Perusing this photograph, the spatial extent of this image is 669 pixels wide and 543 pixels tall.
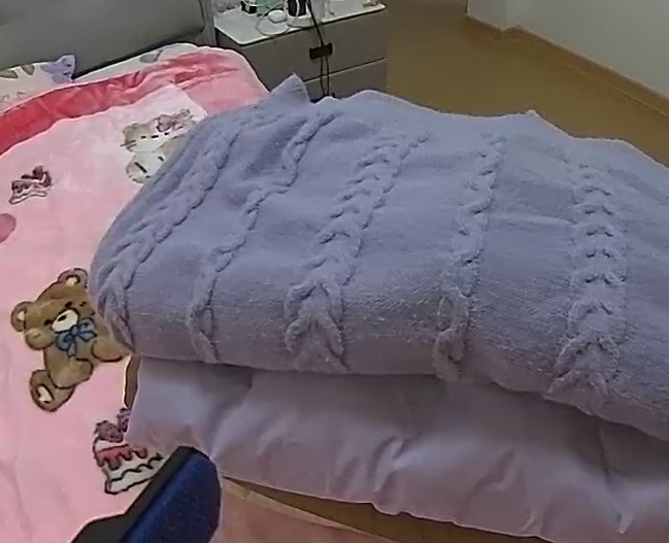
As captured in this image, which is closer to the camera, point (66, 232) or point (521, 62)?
point (66, 232)

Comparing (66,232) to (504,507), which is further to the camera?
(66,232)

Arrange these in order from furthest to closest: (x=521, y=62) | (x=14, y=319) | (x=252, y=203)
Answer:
(x=521, y=62), (x=14, y=319), (x=252, y=203)

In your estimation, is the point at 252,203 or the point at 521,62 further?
the point at 521,62

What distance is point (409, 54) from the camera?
2.533 m

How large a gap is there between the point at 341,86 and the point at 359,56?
10.3 cm

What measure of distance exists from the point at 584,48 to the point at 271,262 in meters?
2.372

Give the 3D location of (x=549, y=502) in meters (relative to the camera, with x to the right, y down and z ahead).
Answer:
(0.130, 0.147, 0.362)

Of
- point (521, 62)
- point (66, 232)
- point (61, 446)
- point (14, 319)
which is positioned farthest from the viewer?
point (521, 62)

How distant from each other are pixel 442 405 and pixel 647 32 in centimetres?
220.8

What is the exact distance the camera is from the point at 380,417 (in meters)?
0.388

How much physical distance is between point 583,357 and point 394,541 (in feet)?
0.969

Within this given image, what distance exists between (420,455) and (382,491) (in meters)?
0.037

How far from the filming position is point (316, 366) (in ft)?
1.283

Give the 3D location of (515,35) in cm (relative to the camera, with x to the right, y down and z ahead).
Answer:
(77.7, -106.7, 261.3)

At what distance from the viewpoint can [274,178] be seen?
0.488 metres

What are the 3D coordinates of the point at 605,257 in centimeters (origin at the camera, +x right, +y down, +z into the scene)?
(17.0, -0.9, 37.4)

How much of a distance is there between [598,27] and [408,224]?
2269mm

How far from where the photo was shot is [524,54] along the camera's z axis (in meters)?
2.492

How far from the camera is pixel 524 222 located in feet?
1.298

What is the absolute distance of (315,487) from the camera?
41.1 cm

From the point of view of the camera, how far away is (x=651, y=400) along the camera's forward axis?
33.0 centimetres

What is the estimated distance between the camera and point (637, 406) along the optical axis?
13.03 inches
